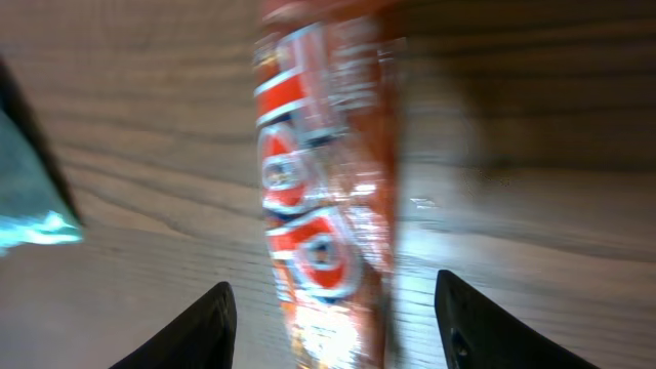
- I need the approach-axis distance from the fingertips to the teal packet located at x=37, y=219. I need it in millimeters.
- 81 millimeters
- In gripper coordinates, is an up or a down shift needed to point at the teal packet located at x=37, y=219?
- down
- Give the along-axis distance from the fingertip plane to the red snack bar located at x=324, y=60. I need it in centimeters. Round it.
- 3 centimeters
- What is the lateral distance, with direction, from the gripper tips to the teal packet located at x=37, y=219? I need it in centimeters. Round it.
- 16 centimeters to the left
